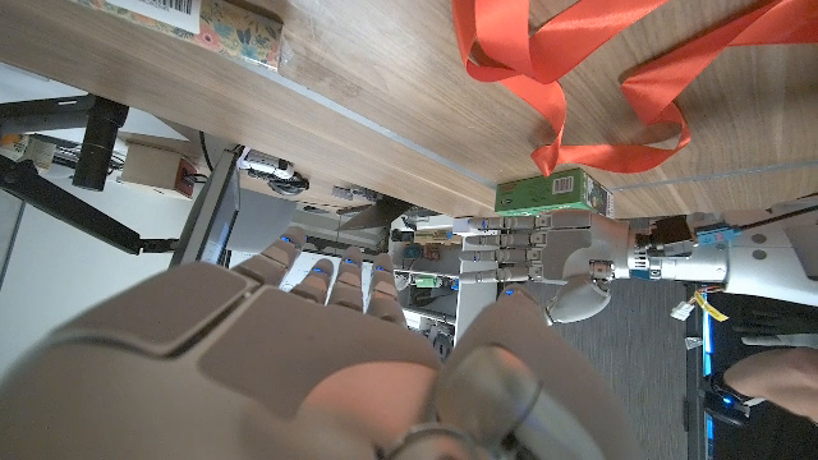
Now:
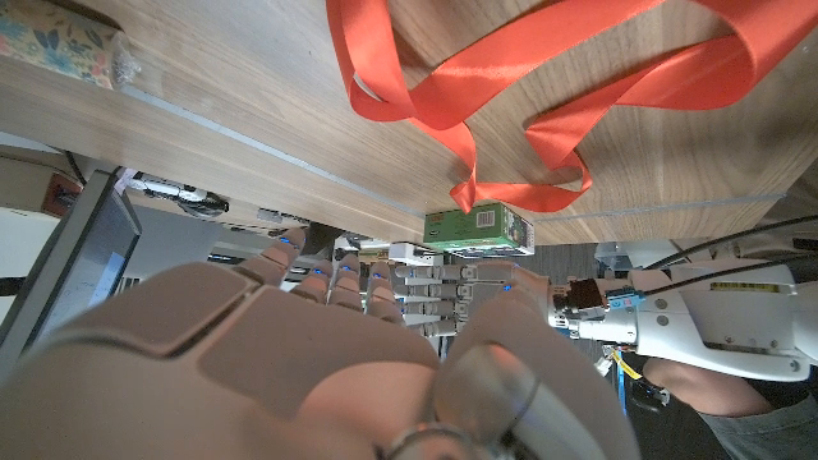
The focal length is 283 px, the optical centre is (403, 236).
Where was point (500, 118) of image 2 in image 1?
[595, 73]
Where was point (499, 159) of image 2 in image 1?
[587, 118]
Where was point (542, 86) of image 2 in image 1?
[646, 34]
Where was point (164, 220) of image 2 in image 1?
[254, 199]
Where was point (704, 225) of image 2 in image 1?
out of view
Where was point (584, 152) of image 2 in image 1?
[685, 104]
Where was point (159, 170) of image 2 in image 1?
[270, 147]
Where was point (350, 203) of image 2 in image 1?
[425, 174]
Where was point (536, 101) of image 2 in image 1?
[637, 51]
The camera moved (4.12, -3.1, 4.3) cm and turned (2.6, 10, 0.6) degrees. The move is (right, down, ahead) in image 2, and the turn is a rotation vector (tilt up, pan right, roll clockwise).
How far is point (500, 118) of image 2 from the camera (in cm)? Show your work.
Match in image 1: (595, 73)
Lens distortion: small, but non-square pixels can throw off triangulation
Depth ≈ 24.9 cm
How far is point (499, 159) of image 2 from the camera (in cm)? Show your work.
Match in image 1: (587, 118)
Lens distortion: small, but non-square pixels can throw off triangulation
Depth ≈ 31.7 cm
